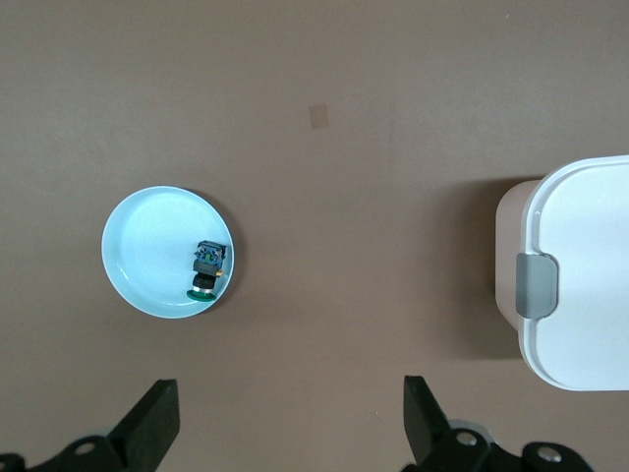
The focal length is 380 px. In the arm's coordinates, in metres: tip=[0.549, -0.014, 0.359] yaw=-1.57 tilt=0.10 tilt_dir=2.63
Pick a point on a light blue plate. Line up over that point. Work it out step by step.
Light blue plate: pixel (153, 231)
Going straight down, the gripper lands at: (322, 239)
Offset right in the picture ≈ -0.238 m
Offset up in the picture ≈ 0.014 m
Picture right, in the arm's axes = (cos(yaw), sin(yaw)) = (cos(-1.57), sin(-1.57)) = (0.001, -1.000)
Picture up, in the arm's axes = (-sin(yaw), cos(yaw)) = (1.000, 0.001)
Move = offset right × picture right + offset up × picture up = -0.238 × (0.001, -1.000) + 0.014 × (1.000, 0.001) = (0.014, 0.238) m
Goal = tip + move = (0.549, -0.014) + (0.014, 0.238) = (0.563, 0.224) m
Distance to move = √(0.014² + 0.238²) = 0.238 m
Lined up already (within 0.02 m)? 0.238 ≥ 0.02, so no
